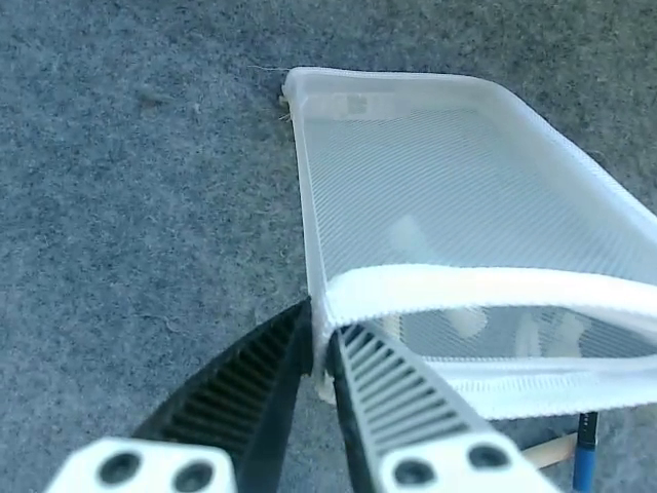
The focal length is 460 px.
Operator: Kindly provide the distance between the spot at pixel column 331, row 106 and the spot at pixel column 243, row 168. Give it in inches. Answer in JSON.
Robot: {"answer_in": 3}
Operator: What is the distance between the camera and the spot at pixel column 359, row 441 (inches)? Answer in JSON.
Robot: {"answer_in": 3}
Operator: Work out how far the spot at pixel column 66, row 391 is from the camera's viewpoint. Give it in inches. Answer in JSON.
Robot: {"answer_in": 11}
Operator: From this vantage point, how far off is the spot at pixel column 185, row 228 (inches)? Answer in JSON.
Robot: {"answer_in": 11}
